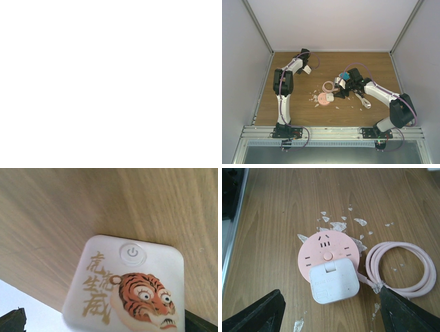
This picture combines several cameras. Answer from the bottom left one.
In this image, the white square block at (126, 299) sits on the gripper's right.
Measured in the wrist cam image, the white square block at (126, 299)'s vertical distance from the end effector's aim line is 0.02m up.
